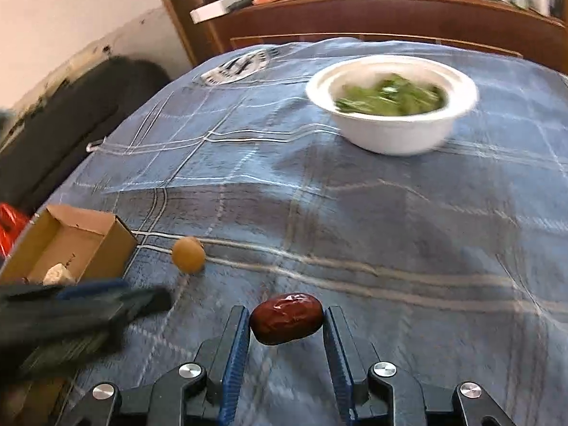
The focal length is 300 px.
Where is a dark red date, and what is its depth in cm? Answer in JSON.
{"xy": [283, 319], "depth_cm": 11.2}
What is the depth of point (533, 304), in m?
0.12
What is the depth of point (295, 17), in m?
0.66
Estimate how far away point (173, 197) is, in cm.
27.3
